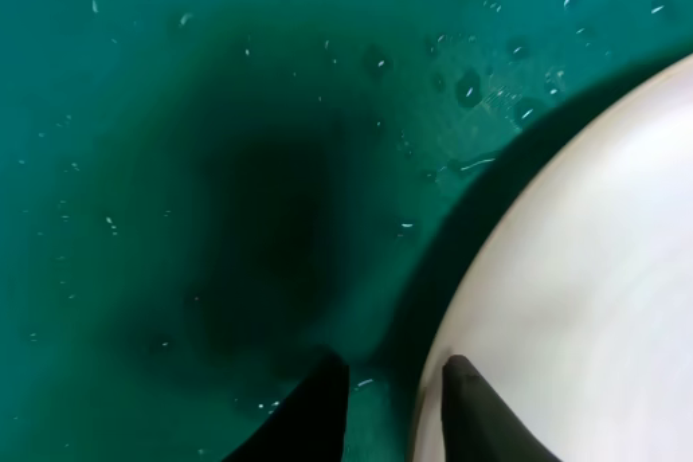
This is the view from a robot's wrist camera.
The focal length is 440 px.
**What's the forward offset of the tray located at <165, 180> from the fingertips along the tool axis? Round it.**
2 cm

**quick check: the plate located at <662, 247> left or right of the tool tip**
Right

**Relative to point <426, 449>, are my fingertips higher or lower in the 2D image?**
Higher

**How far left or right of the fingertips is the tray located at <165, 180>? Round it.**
Left by 5 cm

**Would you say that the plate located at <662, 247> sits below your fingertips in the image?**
No

